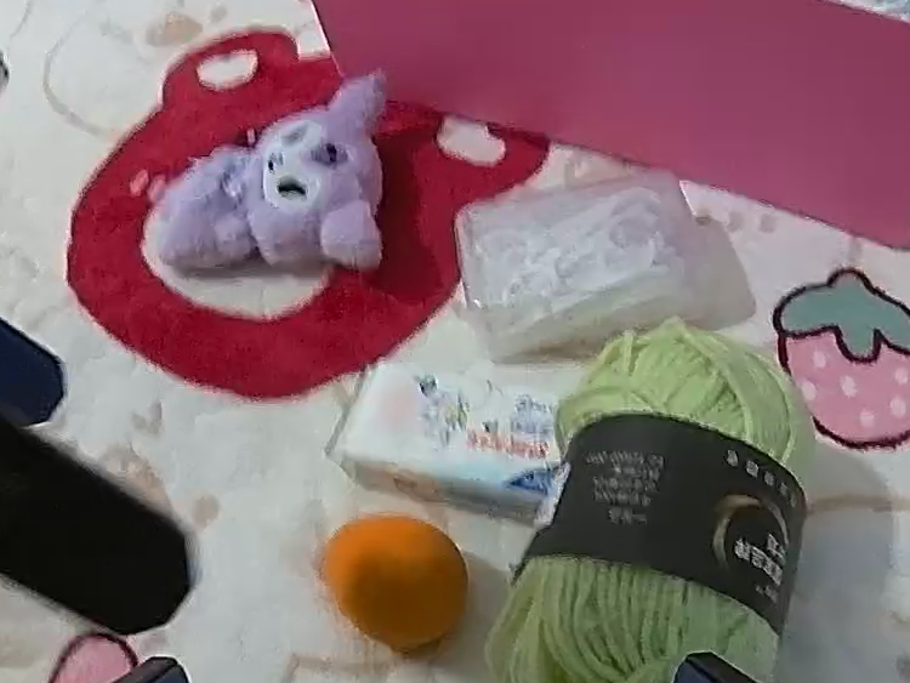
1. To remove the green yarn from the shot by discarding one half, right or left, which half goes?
Right.
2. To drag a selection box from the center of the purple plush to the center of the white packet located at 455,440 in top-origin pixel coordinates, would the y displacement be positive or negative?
Positive.
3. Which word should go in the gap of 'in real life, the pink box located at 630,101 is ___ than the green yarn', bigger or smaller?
Bigger.
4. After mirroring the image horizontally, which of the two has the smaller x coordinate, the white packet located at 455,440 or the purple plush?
The white packet.
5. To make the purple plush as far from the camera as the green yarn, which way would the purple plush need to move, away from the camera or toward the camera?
Toward the camera.
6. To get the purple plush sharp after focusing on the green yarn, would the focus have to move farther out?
Yes.
